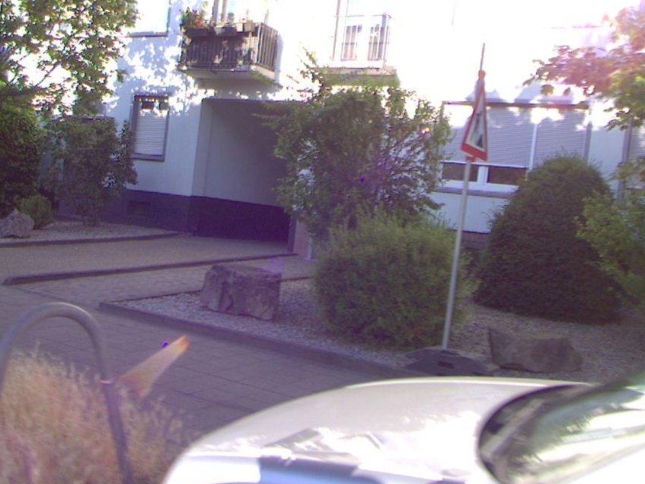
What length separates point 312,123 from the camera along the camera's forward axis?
974 centimetres

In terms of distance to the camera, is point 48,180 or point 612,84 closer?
point 612,84

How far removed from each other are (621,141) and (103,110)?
12.5 meters

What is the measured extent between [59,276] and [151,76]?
9.10 meters

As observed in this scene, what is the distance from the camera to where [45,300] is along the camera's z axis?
9.02m

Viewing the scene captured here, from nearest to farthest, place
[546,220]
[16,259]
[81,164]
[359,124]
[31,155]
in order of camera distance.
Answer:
[359,124] → [546,220] → [16,259] → [81,164] → [31,155]

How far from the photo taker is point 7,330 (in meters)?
7.03

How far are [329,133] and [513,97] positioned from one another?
5355 millimetres

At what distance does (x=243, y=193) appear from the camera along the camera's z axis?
19.7 metres

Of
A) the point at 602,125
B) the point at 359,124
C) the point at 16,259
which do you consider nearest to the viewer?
the point at 359,124

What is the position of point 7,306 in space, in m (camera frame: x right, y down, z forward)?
(-3.54, 0.69, 8.34)

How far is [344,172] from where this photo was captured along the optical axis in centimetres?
1030

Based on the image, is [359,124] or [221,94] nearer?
[359,124]

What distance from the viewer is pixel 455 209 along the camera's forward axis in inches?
564

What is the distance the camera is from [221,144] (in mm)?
18576

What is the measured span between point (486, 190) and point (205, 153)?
279 inches

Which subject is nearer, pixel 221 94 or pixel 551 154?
pixel 551 154

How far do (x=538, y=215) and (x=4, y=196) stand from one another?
43.5ft

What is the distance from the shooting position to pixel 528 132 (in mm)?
13860

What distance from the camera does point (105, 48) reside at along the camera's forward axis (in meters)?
15.3

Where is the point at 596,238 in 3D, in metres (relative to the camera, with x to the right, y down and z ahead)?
(3.61, -0.04, 10.03)

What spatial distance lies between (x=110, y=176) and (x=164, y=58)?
331 cm

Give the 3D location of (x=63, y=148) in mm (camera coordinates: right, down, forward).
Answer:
(-6935, -2415, 19916)
